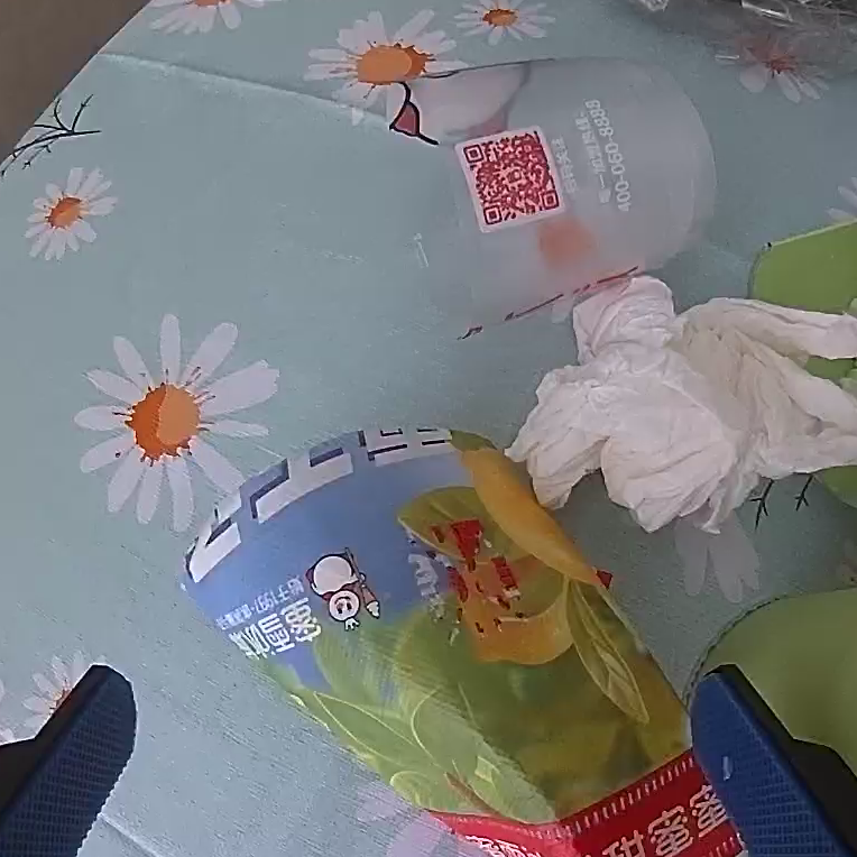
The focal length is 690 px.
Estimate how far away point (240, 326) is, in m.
0.203
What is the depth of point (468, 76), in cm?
14.5
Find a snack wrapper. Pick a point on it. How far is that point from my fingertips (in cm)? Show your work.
Where the fingertips would meet: at (409, 659), depth ≈ 13.1 cm
Snack wrapper: at (389, 571), depth ≈ 13.3 cm
Forward = object depth − fingertip depth = 13.3 − 13.1 = 0.2 cm
Right of the fingertips ≈ -0.4 cm
Down from the fingertips ≈ -1.7 cm
Total distance = √(forward² + right² + down²) = √(0.2² + (-0.4)² + (-1.7)²) = 1.8 cm
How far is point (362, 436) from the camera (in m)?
0.150
